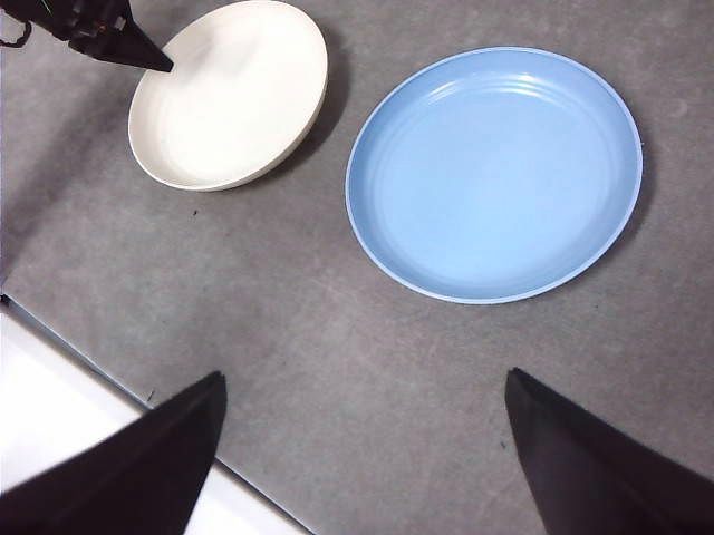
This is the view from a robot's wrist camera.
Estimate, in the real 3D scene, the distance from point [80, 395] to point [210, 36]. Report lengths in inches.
13.9 in
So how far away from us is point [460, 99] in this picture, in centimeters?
39.6 cm
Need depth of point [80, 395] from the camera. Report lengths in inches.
16.2 in
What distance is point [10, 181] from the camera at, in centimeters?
53.7 cm
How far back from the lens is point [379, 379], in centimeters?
34.8 cm
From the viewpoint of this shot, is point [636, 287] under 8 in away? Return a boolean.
false
